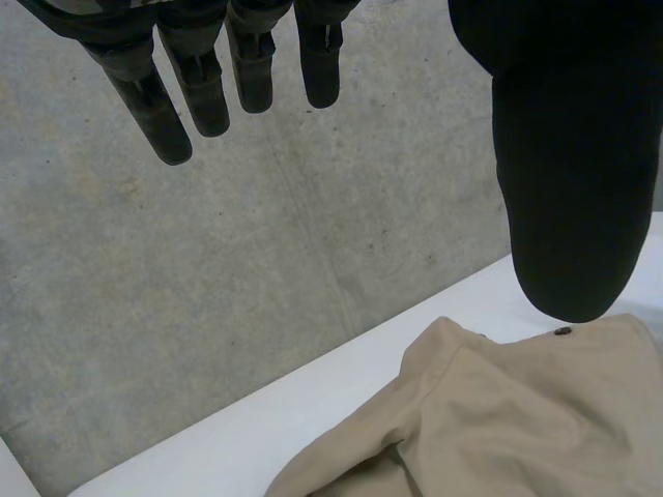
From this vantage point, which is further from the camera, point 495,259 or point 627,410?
point 495,259

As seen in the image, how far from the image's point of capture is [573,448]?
1.035 ft

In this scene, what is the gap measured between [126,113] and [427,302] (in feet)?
2.083

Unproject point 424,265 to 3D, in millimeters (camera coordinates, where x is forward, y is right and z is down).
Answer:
(837, 189, 28)

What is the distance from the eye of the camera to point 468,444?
0.350m

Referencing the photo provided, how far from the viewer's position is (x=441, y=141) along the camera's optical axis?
821 mm

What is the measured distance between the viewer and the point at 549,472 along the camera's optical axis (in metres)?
0.299

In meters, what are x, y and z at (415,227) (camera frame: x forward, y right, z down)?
(0.822, 0.168, -0.050)

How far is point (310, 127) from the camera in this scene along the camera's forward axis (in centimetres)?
72.9

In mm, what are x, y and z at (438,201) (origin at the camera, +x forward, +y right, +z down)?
(833, 218, -104)

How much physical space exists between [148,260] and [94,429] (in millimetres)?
292

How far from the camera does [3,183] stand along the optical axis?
586 millimetres

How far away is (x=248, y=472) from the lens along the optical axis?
540 mm

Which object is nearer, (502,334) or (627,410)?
(627,410)

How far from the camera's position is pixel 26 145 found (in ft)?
1.934

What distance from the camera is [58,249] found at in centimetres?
61.9

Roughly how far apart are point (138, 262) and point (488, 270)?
0.683 metres

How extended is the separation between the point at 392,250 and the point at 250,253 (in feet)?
0.914

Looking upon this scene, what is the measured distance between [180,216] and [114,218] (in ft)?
0.326

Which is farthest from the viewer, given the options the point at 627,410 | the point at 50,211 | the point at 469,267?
the point at 469,267

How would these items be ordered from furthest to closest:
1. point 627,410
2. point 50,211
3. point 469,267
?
point 469,267 → point 50,211 → point 627,410

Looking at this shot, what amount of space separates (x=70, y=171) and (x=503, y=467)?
67.6 centimetres

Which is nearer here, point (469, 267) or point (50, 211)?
point (50, 211)
